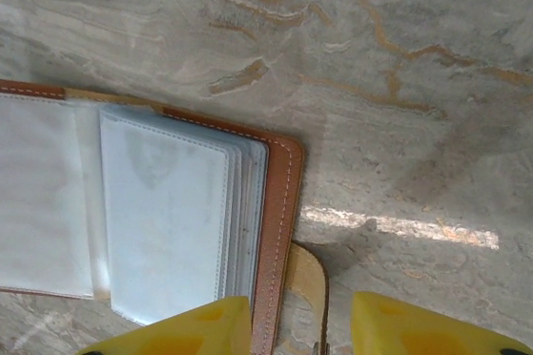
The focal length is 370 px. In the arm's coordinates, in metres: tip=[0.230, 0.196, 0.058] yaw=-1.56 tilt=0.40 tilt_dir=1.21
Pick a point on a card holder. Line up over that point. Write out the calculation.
Card holder: at (276, 227)
Going straight down, the gripper lands at: (346, 232)
Offset right in the image: about -0.025 m
Offset up in the image: about 0.000 m
Image right, in the arm's axes = (cos(yaw), sin(yaw)) = (cos(-1.56), sin(-1.56)) = (0.011, -1.000)
Image up, in the arm's axes = (-sin(yaw), cos(yaw)) = (1.000, 0.011)
Move = offset right * image right + offset up * image up = -0.025 * (0.011, -1.000) + 0.000 * (1.000, 0.011) = (0.000, 0.025) m
Goal = tip + move = (0.230, 0.196) + (0.000, 0.025) = (0.230, 0.221) m
Length of the move = sqrt(0.000^2 + 0.025^2) = 0.025 m
Lined up before moving (within 0.02 m)? 0.025 >= 0.02, so no
